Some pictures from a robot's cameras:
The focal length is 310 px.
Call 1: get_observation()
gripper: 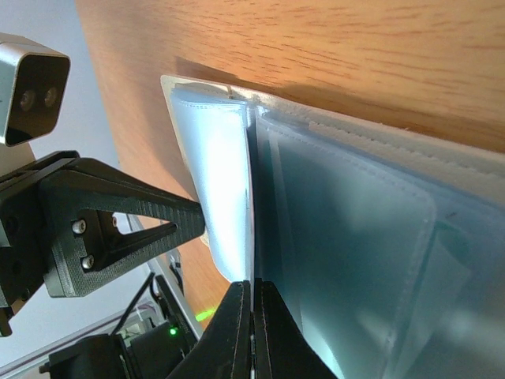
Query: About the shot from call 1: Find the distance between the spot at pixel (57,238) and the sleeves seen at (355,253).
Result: Measured in 3D, the distance from the spot at pixel (57,238) to the sleeves seen at (355,253) is 0.140 m.
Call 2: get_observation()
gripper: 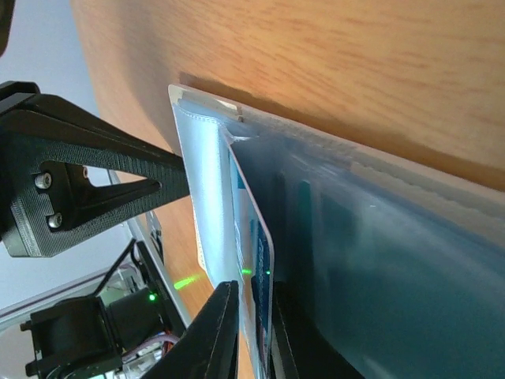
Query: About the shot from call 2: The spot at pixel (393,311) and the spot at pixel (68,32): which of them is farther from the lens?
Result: Checking the spot at pixel (393,311) against the spot at pixel (68,32), the farther from the camera turns out to be the spot at pixel (68,32).
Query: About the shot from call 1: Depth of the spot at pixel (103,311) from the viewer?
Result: The distance from the camera to the spot at pixel (103,311) comes out to 0.670 m.
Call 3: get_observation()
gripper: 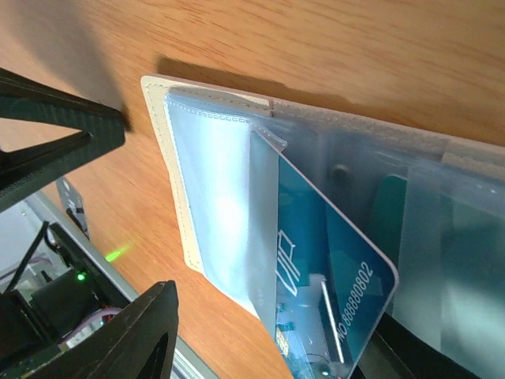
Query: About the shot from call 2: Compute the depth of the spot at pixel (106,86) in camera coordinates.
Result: By my estimate, the spot at pixel (106,86) is 0.320 m from the camera.
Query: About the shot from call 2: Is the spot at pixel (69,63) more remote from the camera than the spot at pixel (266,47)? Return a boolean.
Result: true
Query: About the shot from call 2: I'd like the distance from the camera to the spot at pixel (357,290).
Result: Seen from the camera, the spot at pixel (357,290) lies at a depth of 0.074 m.
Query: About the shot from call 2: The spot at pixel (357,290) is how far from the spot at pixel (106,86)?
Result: The distance from the spot at pixel (106,86) to the spot at pixel (357,290) is 0.329 m.
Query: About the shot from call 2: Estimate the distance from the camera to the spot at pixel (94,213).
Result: Looking through the camera, the spot at pixel (94,213) is about 0.150 m away.
